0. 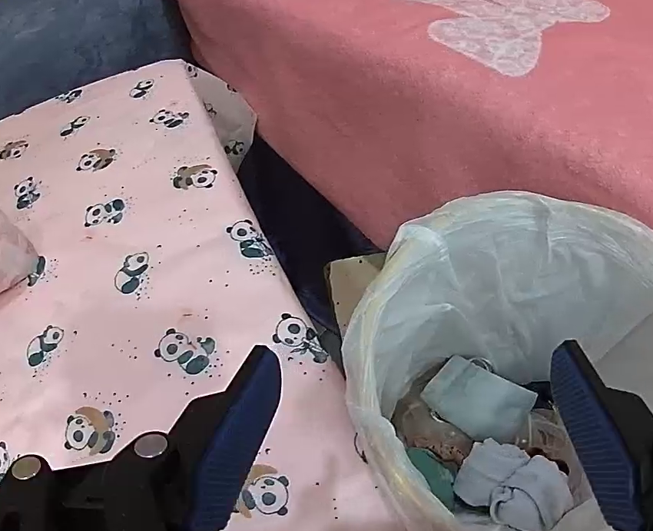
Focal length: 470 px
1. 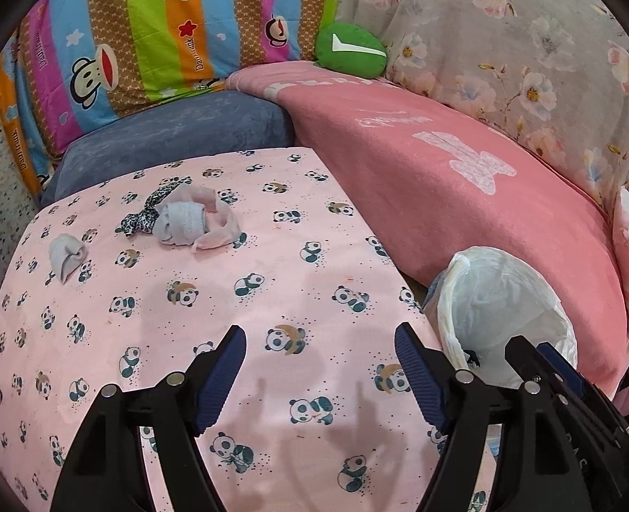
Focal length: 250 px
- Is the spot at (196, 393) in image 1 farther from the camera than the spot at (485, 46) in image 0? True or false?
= False
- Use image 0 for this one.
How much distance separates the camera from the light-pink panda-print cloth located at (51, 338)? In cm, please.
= 27.0
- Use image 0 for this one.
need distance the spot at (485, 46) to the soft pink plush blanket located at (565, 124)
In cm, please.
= 11.4
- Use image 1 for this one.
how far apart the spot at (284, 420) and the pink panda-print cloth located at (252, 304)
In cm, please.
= 11.1
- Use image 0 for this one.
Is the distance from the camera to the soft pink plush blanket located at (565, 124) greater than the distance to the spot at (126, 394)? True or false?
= True
